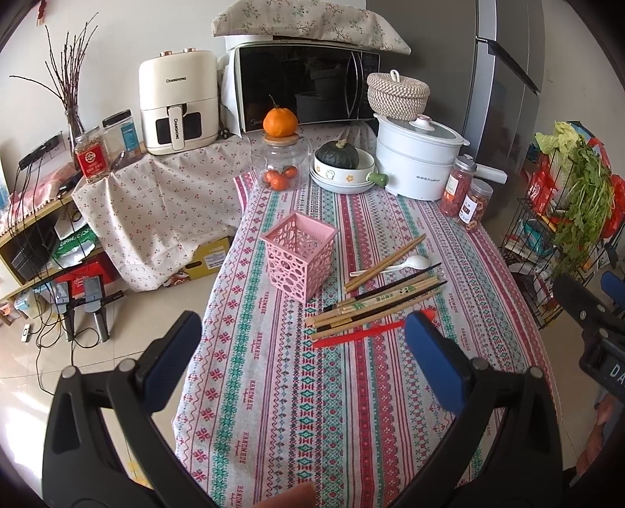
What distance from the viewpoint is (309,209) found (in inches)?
20.31

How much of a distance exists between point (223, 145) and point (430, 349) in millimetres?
676

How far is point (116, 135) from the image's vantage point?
45.3 centimetres

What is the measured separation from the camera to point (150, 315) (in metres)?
0.643

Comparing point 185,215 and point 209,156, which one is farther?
point 185,215

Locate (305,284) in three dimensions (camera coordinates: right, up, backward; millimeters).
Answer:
(4, -51, -313)

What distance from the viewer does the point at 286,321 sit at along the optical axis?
0.326 meters

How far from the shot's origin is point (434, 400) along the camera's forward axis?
0.222m

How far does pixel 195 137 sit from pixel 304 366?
1.990 feet

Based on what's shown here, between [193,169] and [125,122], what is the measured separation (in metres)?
0.257

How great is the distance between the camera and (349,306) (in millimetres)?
334

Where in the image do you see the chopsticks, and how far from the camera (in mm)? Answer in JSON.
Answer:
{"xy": [381, 299], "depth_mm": 342}

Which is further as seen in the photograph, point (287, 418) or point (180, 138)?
point (180, 138)

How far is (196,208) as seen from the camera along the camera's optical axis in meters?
0.681

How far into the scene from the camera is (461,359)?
6.8 centimetres

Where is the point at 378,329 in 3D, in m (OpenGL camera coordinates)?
(0.106, -0.115, -0.306)

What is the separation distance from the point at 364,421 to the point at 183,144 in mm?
654
